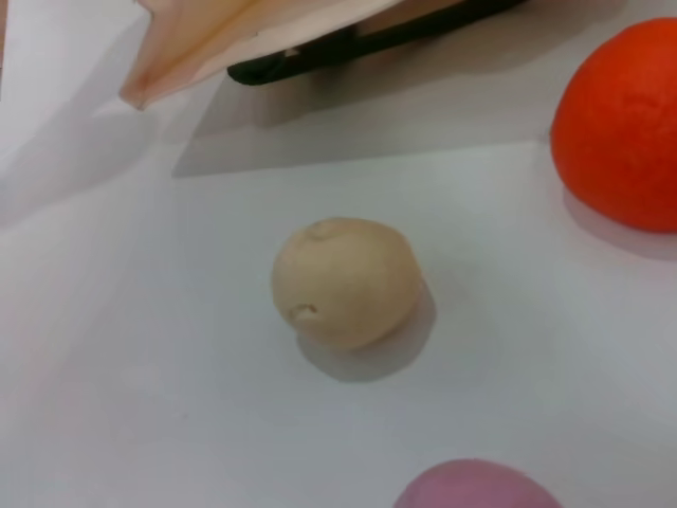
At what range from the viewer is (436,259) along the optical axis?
29.8 cm

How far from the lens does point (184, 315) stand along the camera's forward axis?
0.32m

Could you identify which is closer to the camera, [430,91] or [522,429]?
[522,429]

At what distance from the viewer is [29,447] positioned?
0.974 feet

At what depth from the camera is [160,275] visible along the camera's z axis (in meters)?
0.35

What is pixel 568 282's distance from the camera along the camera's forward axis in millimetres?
270

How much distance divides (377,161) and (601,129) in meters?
0.13

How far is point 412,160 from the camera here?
0.35m

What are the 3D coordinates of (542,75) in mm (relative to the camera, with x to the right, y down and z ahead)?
(110, -101, 362)

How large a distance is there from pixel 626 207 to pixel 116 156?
0.33m

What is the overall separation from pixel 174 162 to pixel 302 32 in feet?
0.41

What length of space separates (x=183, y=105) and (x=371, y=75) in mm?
140

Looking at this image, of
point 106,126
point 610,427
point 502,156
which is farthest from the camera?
point 106,126

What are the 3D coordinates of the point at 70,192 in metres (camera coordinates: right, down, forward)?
(-0.181, -0.042, 0.426)

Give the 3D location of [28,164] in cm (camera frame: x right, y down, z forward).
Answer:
(-22.8, -6.5, 46.5)

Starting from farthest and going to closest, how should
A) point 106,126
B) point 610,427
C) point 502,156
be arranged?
1. point 106,126
2. point 502,156
3. point 610,427

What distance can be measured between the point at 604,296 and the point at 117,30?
48.9cm

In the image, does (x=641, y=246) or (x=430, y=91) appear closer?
(x=641, y=246)

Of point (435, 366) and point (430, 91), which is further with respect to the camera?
point (430, 91)

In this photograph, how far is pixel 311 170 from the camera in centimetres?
36.7

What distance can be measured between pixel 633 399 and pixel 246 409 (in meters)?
0.15

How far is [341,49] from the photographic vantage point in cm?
37.7

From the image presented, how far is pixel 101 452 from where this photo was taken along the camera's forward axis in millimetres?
283
